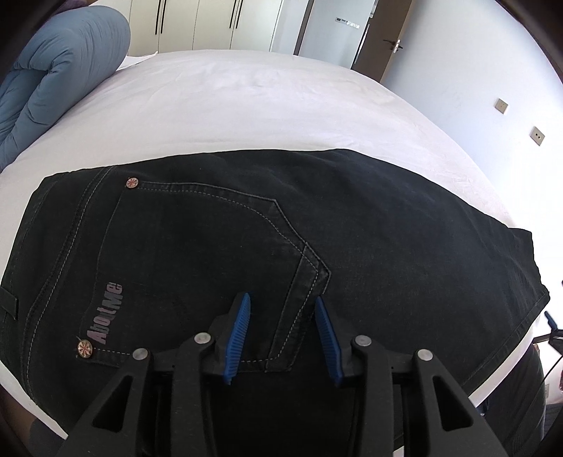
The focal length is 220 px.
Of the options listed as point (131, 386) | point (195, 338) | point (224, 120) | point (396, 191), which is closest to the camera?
point (131, 386)

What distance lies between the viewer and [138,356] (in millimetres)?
60

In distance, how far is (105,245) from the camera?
11.0 centimetres

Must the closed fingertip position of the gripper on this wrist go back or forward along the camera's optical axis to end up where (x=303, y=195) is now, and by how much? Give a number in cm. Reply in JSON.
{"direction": "forward", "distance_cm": 3.3}

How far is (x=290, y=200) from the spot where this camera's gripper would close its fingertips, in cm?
7.0

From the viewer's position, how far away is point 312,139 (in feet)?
0.869

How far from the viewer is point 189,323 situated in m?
0.101

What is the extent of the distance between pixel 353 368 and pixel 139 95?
21.66 inches

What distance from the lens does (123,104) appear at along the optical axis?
0.926 ft

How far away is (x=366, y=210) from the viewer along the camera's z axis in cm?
16.6

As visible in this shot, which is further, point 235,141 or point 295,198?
point 235,141

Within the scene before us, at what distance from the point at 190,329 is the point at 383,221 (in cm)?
15.7

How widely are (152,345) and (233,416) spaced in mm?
54

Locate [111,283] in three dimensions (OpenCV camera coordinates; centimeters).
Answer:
(-10.0, 2.5, 9.9)

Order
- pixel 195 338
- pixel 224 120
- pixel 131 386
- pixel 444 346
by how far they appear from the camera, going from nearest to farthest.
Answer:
pixel 131 386
pixel 195 338
pixel 444 346
pixel 224 120

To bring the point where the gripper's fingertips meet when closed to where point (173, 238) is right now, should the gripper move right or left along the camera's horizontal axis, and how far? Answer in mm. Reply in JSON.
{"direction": "left", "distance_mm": 67}

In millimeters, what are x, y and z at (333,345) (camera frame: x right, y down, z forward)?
(21, 40, 75)

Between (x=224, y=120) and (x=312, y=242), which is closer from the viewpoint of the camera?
(x=312, y=242)

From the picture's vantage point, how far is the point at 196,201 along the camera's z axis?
0.464ft

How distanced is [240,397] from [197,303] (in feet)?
0.178

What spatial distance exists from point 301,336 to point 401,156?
33.0 centimetres

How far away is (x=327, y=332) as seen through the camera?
8.5cm

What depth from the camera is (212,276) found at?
118mm

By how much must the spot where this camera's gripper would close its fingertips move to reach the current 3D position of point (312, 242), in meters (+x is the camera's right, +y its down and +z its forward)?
(0.021, -0.034, 0.008)

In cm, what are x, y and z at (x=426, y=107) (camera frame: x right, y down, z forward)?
(167.3, -153.8, 169.3)

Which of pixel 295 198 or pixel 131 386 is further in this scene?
pixel 295 198

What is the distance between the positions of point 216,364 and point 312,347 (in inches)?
2.23
